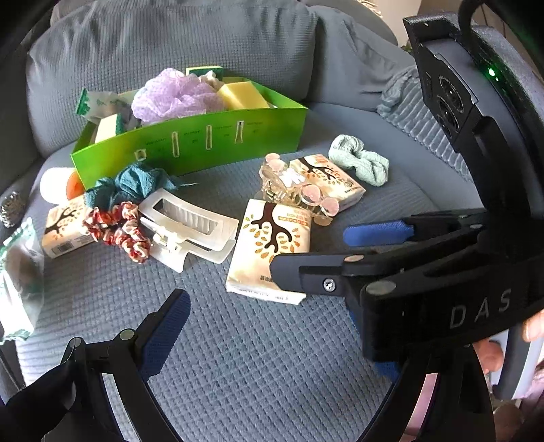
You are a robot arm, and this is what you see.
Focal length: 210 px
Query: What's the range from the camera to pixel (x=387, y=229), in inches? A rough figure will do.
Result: 5 inches.
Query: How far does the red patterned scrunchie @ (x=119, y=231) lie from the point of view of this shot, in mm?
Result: 139 millimeters.
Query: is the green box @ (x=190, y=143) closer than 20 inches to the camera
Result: Yes.
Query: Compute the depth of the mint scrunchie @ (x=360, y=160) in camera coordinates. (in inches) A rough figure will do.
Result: 10 inches.
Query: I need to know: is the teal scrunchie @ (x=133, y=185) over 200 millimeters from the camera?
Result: No.
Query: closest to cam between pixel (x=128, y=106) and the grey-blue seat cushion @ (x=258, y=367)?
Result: The grey-blue seat cushion @ (x=258, y=367).
